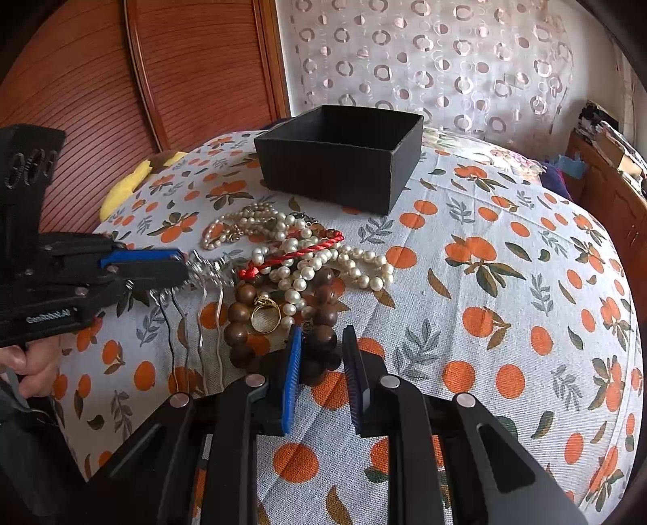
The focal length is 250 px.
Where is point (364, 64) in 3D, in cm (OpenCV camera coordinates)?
(33.8, -167.1, 145.3)

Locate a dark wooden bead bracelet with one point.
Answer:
(319, 343)

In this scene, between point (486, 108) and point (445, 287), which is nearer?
point (445, 287)

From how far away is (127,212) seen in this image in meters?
0.271

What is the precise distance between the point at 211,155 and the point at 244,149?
0.063m

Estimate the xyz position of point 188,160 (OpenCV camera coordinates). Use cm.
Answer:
(-23.0, -19.2, 35.1)

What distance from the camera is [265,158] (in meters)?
0.207

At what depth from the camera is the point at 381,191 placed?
0.574 feet

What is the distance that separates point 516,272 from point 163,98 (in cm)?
107.2

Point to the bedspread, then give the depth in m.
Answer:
(505,306), 0.129 m

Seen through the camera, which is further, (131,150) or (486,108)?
(486,108)

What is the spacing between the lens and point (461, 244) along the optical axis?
16.6 centimetres

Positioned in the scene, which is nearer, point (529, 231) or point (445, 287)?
point (445, 287)

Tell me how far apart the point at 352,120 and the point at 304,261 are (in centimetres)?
21.3

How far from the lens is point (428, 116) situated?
62.23 inches

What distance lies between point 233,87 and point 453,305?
125.4cm

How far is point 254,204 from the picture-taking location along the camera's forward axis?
0.217 meters

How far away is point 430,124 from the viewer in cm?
162.6

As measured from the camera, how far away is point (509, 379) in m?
0.100
